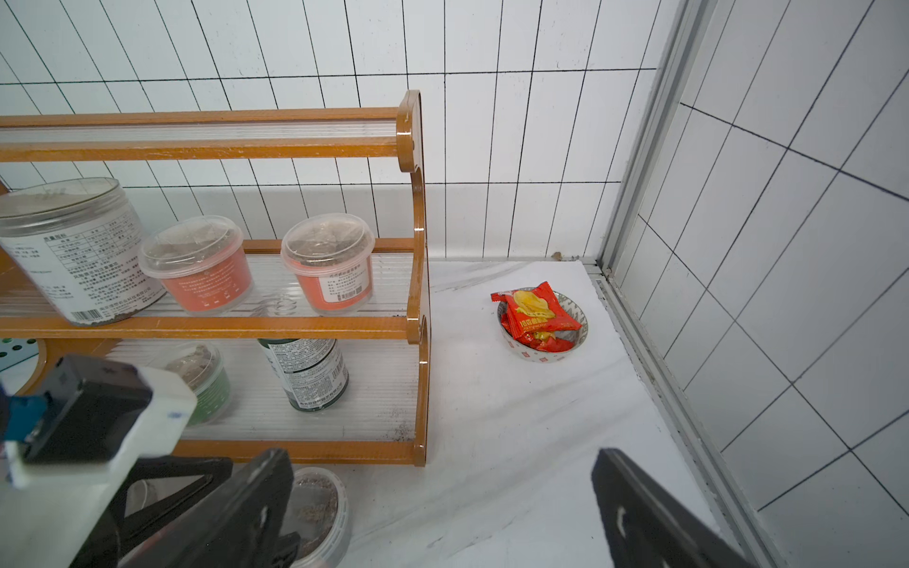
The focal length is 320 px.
Operator: What lateral correction lines the TCP up with the printed label at pixel (80, 263)? No need to be exact. Write numbers in words.
Robot: Two hundred ninety-five millimetres left
Operator: Work out how far the gripper fingertips are from the small patterned bowl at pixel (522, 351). No need to be exact. Write numbers in words.
Robot: Three hundred twenty-nine millimetres
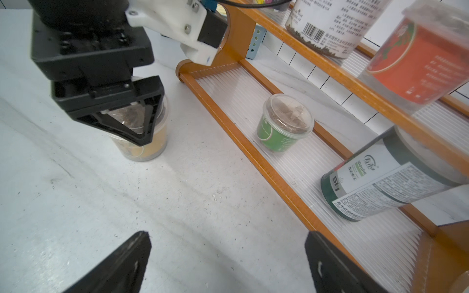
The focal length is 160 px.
Operator: What lateral correction lines the TCP up with the green cup? No need to be exact. Write numbers in words.
Robot: Eighty-one millimetres right
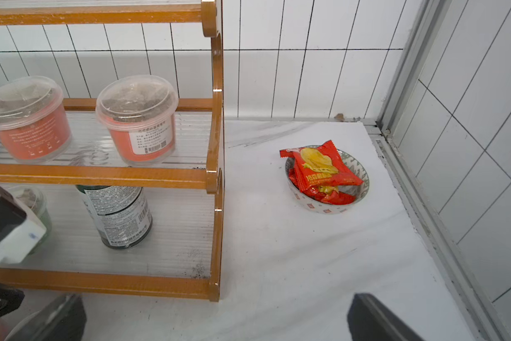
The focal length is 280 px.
Operator: What lateral correction lines the TCP up with the printed label at pixel (151, 140)? No need to be exact. Write numbers in words.
Robot: Sixty-six millimetres left
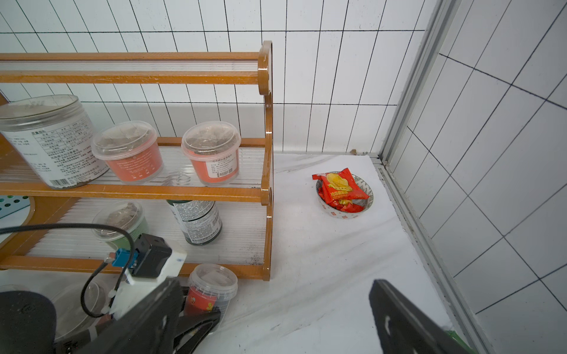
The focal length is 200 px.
Operator: What lateral correction lines the TCP up with the small patterned bowl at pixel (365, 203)? No need to be exact. Write numbers in words.
Robot: One hundred eighty-three millimetres right
